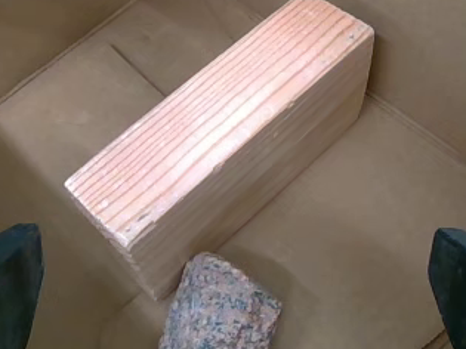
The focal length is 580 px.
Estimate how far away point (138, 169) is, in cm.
20.0
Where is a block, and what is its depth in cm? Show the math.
Pixel: (209, 157)
Endpoints: (111, 242), (364, 23)
Span in the image = sqrt((364 - 111)^2 + (242 - 23)^2) = 335 px
True span: about 12.4 cm
Distance = focal length * true span / span in the image = 580 * 12.4 / 335 = 21.5 cm
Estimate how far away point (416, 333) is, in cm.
21.7
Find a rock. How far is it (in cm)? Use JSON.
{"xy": [222, 317], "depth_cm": 20.2}
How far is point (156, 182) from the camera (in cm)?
19.6
